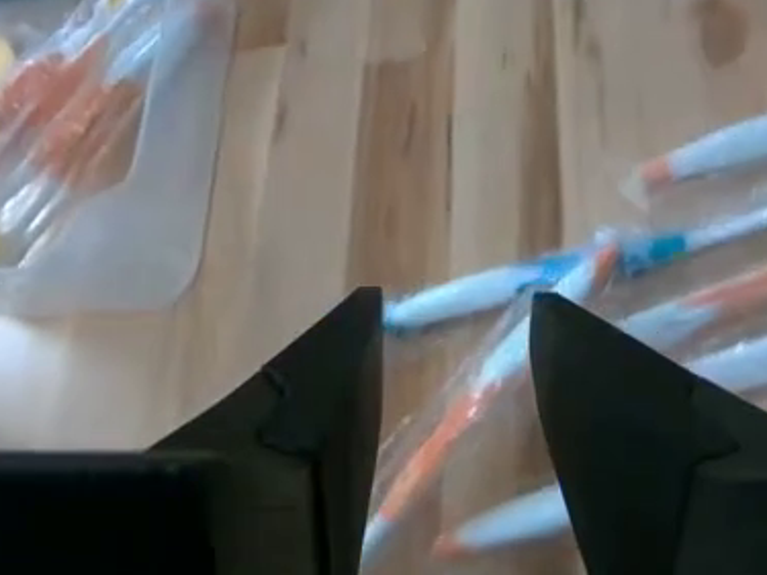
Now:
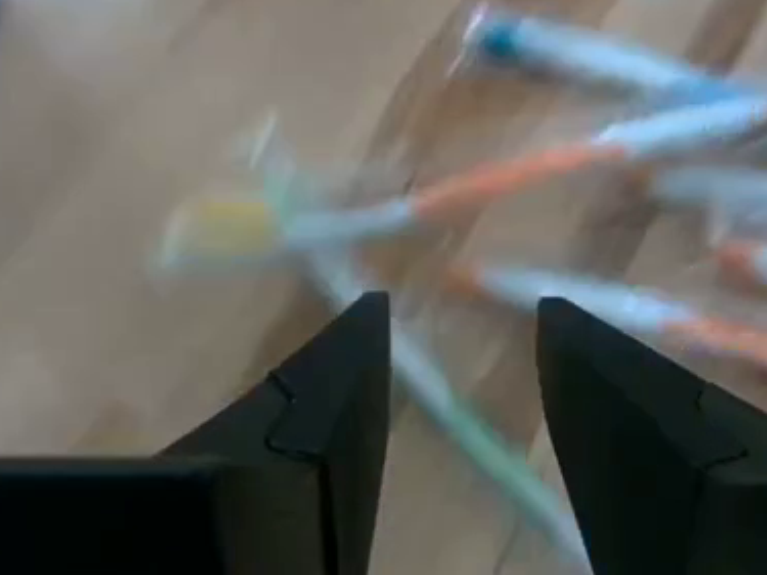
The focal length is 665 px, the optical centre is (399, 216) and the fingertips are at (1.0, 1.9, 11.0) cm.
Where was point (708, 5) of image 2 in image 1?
[518, 194]
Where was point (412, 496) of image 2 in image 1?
out of view
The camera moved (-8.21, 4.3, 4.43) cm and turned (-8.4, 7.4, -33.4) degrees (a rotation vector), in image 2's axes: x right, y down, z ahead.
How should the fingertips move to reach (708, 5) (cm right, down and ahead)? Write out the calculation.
In image 1: (518, 194)
Lens distortion: small
Without the rotation = (518, 194) rotated by (8.4, -7.4, 33.4) degrees = (456, 147)
Parallax in x = 456 - 708 = -252 px
Pixels from centre = 456 - 399 = 57 px
Depth = (focal length · move right - pixels from centre · move ahead) / parallax = (665 · (-8.21) - 57 · 4.43) / (-252) = (-5459.65 - 252.51) / (-252) = -5712.16 / (-252) = 22.7 cm
Right of the camera ≈ 10.7 cm
Down from the camera ≈ -7.3 cm
From the fingertips = (right, down, depth) - fingertips = (10.7, -7.3, 22.7) - (1.0, 1.9, 11.0) = (9.7, -9.2, 11.7) cm
Between the fingers? no
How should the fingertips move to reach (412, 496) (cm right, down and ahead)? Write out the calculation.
In image 1: out of view, so can't triangulate
Depth by eye ≈ 17.0 cm
Right of the camera = (x - centre x) · depth / focal length = (412 - 399) · 17.0 / 665 = 0.3 cm
Down from the camera = (y - centre y) · depth / focal length = (496 - 216) · 17.0 / 665 = 7.2 cm
From the fingertips = (right, down, depth) - fingertips = (0.3, 7.2, 17.0) - (1.0, 1.9, 11.0) = (-0.7, 5.3, 6.0) cm
Between the fingers? no
